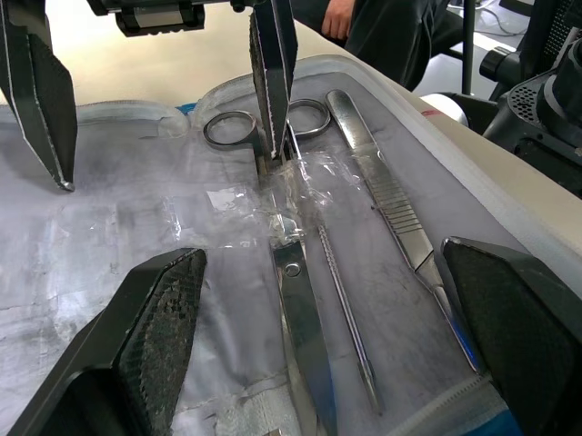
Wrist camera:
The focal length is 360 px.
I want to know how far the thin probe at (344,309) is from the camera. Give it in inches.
3.7 inches

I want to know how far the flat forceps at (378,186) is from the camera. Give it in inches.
4.7 inches

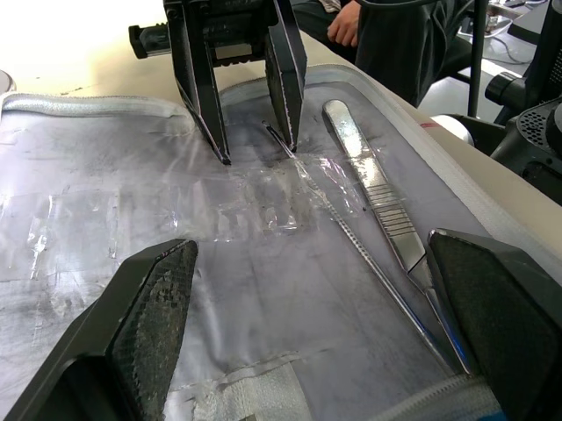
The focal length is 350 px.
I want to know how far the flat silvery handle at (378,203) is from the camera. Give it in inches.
4.5 inches

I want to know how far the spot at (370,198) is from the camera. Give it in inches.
4.6 inches

